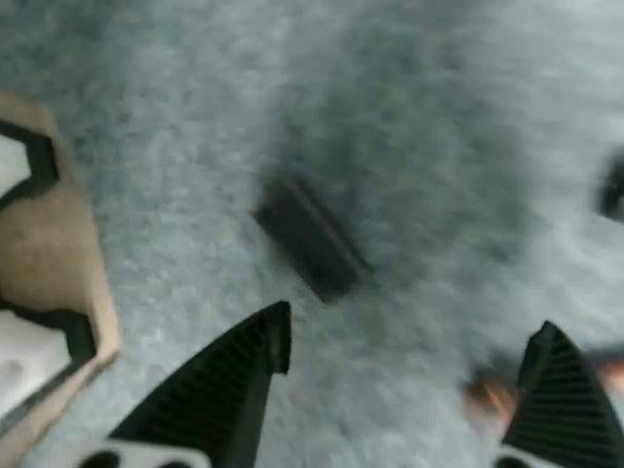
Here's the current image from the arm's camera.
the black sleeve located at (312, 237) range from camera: 134 mm.
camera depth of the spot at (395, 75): 135 mm.
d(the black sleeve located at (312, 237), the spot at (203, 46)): 66 mm.
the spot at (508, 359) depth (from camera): 142 mm.
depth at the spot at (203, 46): 134 mm.
